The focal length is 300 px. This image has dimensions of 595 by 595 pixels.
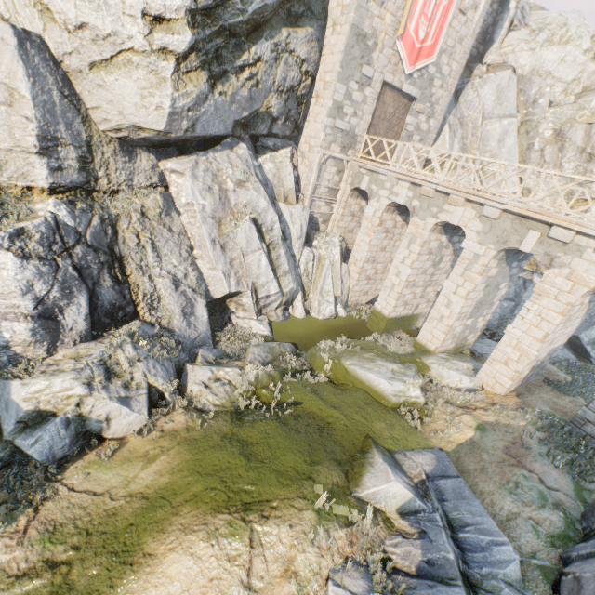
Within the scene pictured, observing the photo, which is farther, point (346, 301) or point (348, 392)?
point (346, 301)

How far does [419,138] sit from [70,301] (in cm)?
2095

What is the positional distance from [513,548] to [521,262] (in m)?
11.5

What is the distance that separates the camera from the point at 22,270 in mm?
8453

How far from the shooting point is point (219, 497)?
22.7 feet

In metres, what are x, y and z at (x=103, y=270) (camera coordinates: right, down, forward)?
(-6.73, -0.95, 10.33)

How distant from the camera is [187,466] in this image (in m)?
7.64

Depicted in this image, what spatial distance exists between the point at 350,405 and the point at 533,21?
32730mm

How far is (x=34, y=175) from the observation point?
9.19 meters

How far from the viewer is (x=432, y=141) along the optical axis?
2006 cm

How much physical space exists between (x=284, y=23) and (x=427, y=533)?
19.5 metres

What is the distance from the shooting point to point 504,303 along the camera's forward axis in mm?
20969

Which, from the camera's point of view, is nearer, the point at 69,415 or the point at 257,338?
the point at 69,415

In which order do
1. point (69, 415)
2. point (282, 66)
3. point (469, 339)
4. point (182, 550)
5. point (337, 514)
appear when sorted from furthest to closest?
1. point (469, 339)
2. point (282, 66)
3. point (69, 415)
4. point (337, 514)
5. point (182, 550)

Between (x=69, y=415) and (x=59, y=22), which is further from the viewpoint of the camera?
(x=59, y=22)

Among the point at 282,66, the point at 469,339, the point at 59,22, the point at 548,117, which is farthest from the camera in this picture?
the point at 548,117

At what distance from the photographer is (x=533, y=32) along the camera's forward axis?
73.2 ft

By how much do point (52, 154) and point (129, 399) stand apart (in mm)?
8232

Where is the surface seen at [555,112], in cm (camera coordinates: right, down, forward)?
(1950, -1402, 2248)

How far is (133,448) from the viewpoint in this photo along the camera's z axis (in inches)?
321

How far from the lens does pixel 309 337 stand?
1517 cm

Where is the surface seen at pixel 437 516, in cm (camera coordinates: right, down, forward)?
(330, 516, 701)

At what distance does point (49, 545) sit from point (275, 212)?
13.1m
